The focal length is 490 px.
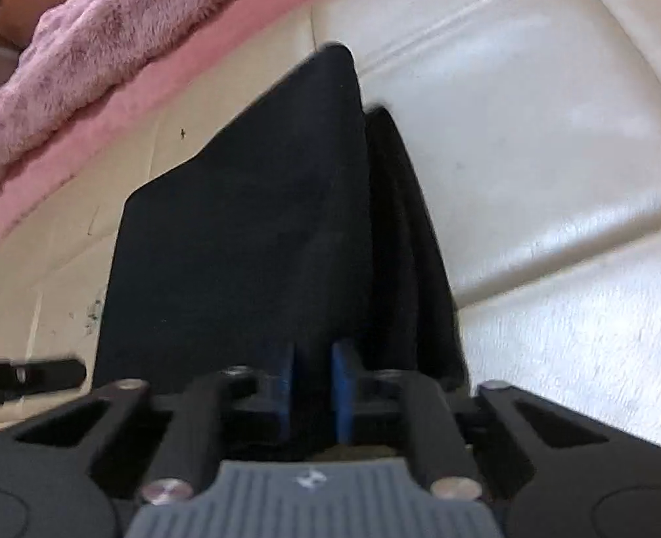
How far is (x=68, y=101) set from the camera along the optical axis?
1.847 feet

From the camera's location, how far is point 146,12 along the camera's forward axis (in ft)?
1.576

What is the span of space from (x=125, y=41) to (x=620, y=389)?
1.962 feet

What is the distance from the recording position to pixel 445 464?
0.064 meters

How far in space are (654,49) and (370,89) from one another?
17.8 centimetres

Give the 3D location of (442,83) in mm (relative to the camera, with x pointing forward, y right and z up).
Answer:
(264, 66, 108)

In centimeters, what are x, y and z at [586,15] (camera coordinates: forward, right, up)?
(21.7, 14.5, 13.9)

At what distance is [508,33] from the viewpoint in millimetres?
246

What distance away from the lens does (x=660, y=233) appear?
0.163m

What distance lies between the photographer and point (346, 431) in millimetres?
94

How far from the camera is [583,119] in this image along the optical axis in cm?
20.1

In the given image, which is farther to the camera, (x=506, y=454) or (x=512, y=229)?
(x=512, y=229)

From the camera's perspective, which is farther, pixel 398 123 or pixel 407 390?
pixel 398 123

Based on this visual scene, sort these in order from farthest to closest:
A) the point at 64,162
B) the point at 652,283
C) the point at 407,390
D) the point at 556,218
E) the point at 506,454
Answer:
the point at 64,162 → the point at 556,218 → the point at 652,283 → the point at 407,390 → the point at 506,454

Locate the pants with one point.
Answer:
(253, 238)

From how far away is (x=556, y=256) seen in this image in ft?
0.620

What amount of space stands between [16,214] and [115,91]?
11.99 inches

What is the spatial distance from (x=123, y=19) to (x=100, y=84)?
9.6cm
